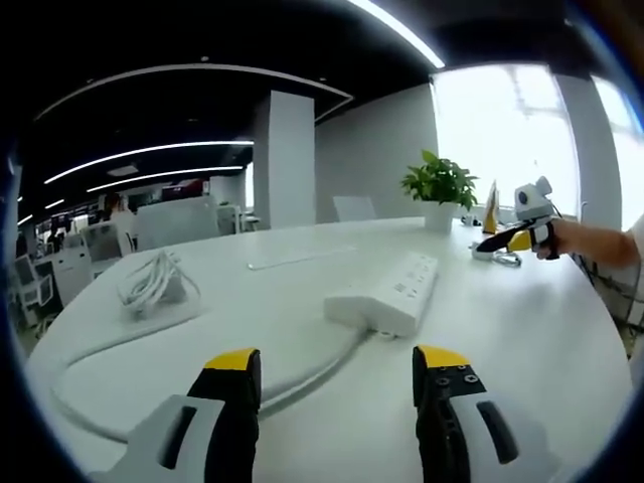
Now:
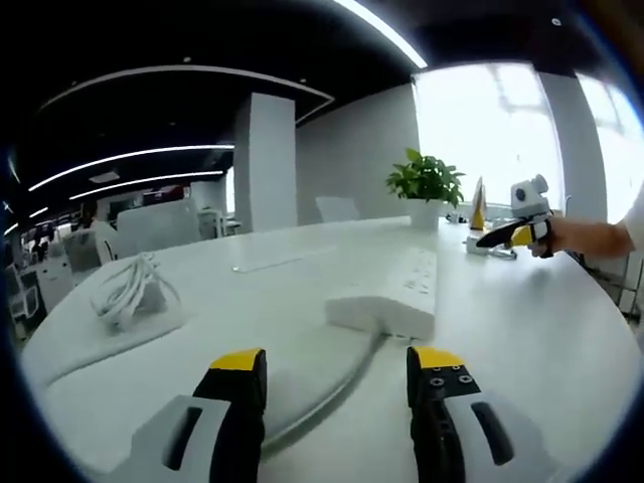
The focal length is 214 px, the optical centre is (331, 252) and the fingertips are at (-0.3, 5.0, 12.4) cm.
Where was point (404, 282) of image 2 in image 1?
[395, 285]
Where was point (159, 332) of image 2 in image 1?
[179, 320]
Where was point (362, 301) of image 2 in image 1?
[354, 301]
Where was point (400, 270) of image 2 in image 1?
[395, 273]
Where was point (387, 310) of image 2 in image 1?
[375, 310]
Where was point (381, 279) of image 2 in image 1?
[375, 281]
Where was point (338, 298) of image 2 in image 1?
[334, 297]
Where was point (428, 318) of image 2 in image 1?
[410, 320]
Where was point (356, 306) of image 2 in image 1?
[348, 305]
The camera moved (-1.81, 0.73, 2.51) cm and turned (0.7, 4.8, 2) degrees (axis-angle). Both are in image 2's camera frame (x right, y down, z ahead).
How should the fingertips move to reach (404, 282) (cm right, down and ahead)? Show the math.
Same point in image 1: (395, 285)
Lens distortion: small
With the camera's turn undone = (395, 285) rotated by (-0.7, -4.8, -2) degrees = (377, 285)
Parallax in x = 377 - 404 = -27 px
Pixels from centre = 377 - 331 = 46 px
Depth = (focal length · move right - pixels from centre · move ahead) / parallax = (214 · (-1.81) - 46 · 2.51) / (-27) = (-387.34 - 115.46) / (-27) = -502.8 / (-27) = 18.6 cm
Right of the camera ≈ 6.6 cm
Down from the camera ≈ 2.7 cm
Offset = (right, down, depth) - fingertips = (6.6, 2.7, 18.6) - (-0.3, 5.0, 12.4) = (6.9, -2.3, 6.2) cm
Between the fingers? no
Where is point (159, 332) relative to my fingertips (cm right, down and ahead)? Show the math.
Same point in image 1: (179, 320)
Lens distortion: too large to triangulate
Estimated depth ≈ 14.8 cm
Right of the camera ≈ -16.9 cm
Down from the camera ≈ 7.9 cm
Offset = (right, down, depth) - fingertips = (-16.9, 7.9, 14.8) - (-0.3, 5.0, 12.4) = (-16.6, 2.9, 2.4) cm
Between the fingers? no
